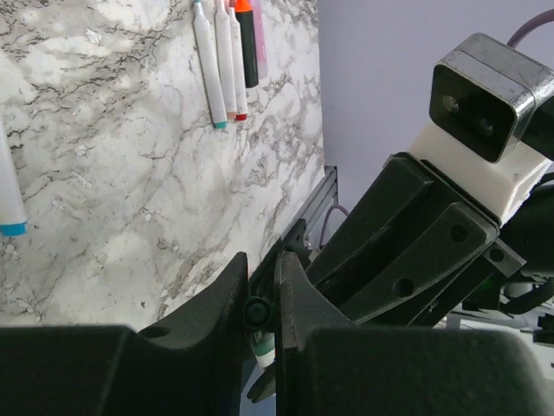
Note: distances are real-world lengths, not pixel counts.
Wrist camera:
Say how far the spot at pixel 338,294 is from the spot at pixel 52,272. around 15.9 centimetres
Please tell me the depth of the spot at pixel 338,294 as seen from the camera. around 17.6 centimetres
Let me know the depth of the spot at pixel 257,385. around 15.7 centimetres
